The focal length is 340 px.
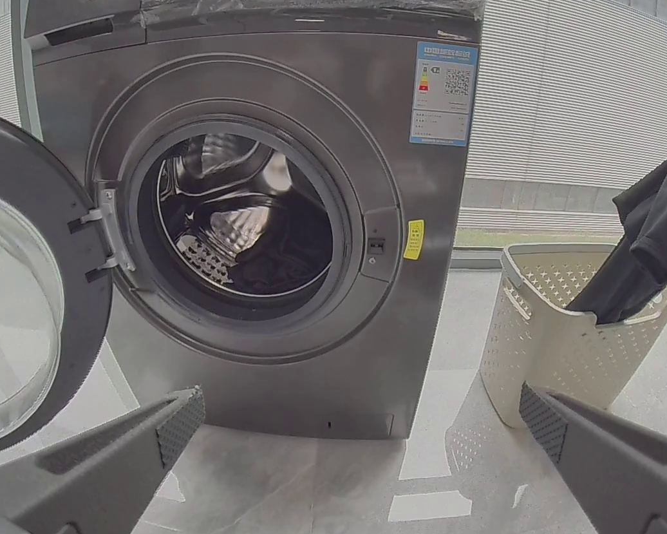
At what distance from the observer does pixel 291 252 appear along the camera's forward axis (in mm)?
583

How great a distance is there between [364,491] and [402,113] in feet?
2.100

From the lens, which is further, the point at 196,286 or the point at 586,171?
the point at 586,171

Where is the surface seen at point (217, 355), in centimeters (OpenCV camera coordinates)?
(-19.7, 15.2, 55.3)

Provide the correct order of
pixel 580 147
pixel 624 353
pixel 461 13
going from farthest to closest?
1. pixel 580 147
2. pixel 624 353
3. pixel 461 13

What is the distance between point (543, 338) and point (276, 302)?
46.8 cm

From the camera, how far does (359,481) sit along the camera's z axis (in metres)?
0.595

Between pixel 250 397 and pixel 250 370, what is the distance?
0.257 ft

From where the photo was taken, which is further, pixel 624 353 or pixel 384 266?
pixel 624 353

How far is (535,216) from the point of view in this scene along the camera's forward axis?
1.202 metres

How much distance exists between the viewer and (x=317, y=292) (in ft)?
1.667

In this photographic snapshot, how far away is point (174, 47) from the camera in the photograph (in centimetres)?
30.6

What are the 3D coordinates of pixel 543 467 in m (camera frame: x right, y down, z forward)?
(0.422, 0.431, 0.569)

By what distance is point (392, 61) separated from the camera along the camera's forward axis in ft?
0.984

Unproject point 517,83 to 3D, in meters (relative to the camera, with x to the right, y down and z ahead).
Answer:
(0.635, -0.622, 0.941)

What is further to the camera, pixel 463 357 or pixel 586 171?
pixel 586 171

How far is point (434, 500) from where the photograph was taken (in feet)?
1.805

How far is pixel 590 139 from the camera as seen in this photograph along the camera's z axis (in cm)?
101.7

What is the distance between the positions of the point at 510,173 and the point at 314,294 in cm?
99.4

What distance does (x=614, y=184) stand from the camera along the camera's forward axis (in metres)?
1.102

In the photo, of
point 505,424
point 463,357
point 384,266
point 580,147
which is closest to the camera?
point 384,266

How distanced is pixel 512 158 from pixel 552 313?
81.9cm

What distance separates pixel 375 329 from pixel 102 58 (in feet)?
1.693
